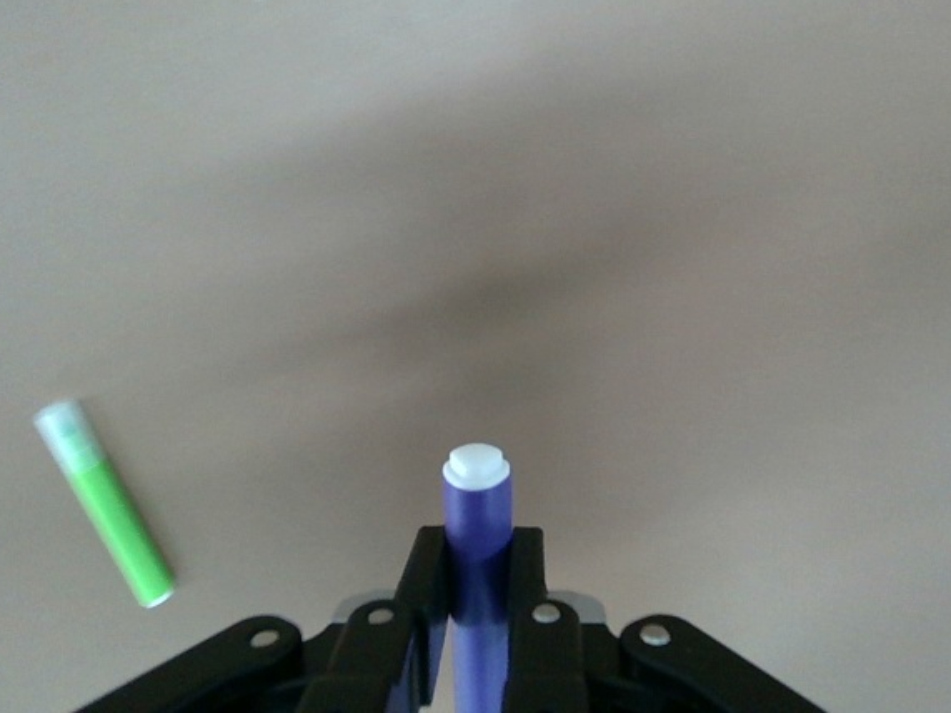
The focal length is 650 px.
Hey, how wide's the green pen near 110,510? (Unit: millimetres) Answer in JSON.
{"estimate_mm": 24}
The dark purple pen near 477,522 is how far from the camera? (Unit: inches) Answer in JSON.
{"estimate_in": 5.4}
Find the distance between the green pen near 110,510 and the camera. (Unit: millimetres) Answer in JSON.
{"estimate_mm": 329}
